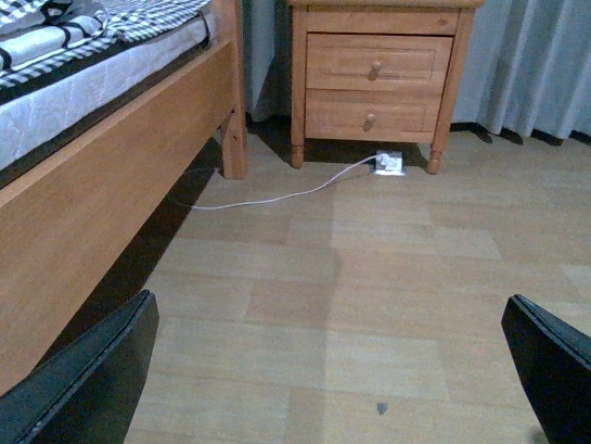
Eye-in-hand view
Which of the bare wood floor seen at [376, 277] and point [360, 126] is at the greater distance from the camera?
That's point [360, 126].
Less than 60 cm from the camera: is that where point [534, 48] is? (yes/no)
no
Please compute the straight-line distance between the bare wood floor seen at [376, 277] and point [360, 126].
Roughly 51.4 cm.
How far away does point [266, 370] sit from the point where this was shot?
69.9 cm, roughly.
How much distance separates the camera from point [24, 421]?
It's about 6.1 cm away.
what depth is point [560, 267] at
Roughly 94.6 cm from the viewpoint.
